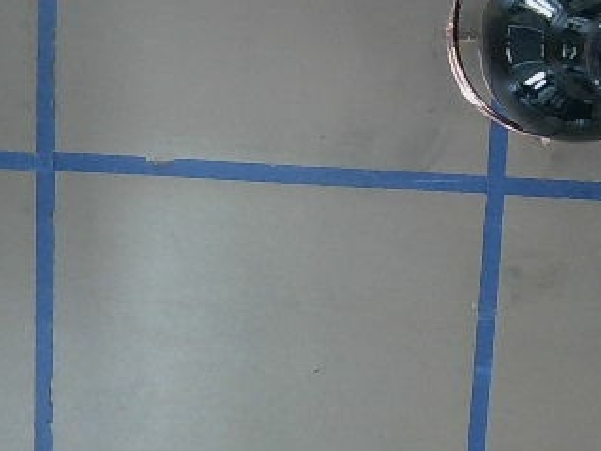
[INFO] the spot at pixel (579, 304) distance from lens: 47 cm
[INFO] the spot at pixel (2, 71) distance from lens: 50 cm
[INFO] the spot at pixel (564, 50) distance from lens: 27 cm
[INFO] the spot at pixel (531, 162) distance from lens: 46 cm
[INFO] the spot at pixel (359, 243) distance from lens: 48 cm
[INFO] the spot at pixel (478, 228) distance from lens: 47 cm
